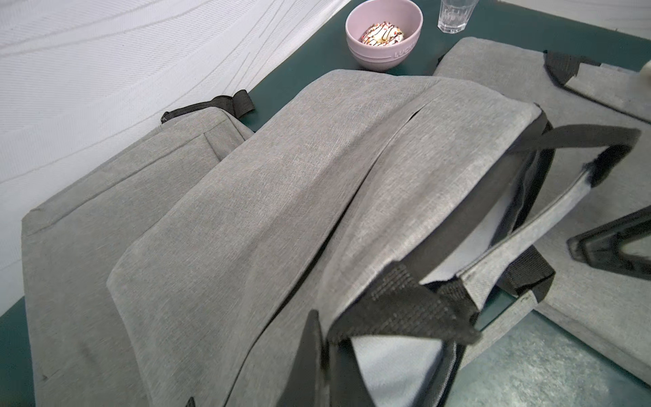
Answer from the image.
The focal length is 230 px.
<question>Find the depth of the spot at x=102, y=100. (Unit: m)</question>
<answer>0.317 m, roughly.</answer>
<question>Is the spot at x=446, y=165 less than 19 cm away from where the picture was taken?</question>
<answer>yes</answer>
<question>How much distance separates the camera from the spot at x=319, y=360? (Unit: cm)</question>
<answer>About 6.9 cm from the camera.</answer>
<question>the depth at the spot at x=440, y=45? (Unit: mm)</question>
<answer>Estimated at 403 mm.</answer>
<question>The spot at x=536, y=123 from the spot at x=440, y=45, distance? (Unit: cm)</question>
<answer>approx 37.9 cm</answer>
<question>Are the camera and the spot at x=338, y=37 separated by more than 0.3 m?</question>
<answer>yes</answer>
